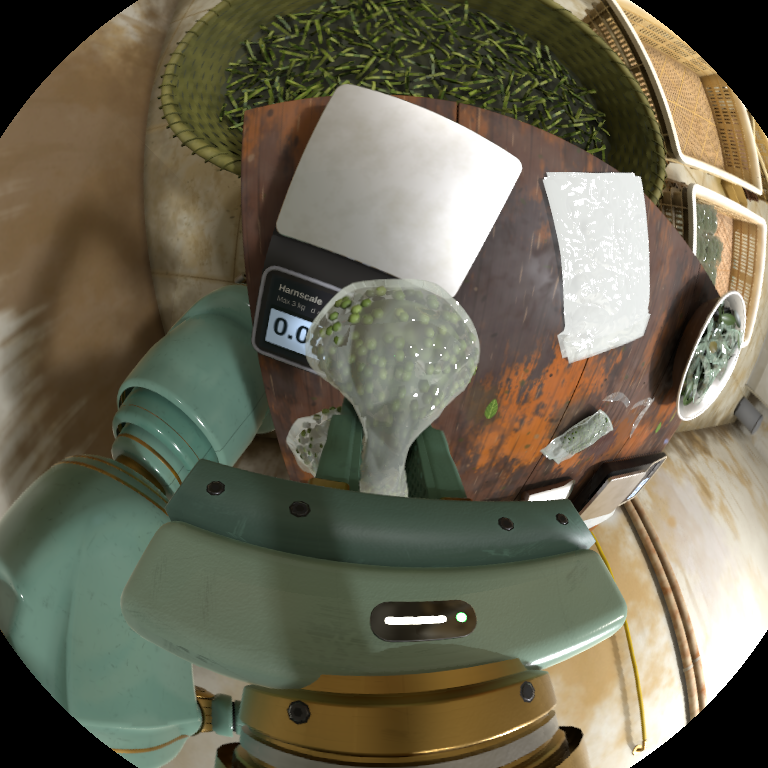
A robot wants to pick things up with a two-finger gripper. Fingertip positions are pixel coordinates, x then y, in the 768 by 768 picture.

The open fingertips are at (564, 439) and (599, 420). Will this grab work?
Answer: No

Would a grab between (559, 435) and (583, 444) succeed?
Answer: Yes

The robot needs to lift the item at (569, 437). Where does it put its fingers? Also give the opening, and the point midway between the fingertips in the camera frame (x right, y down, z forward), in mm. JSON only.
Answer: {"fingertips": [[571, 422], [609, 415]], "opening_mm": 88, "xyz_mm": [348, 59, 367]}

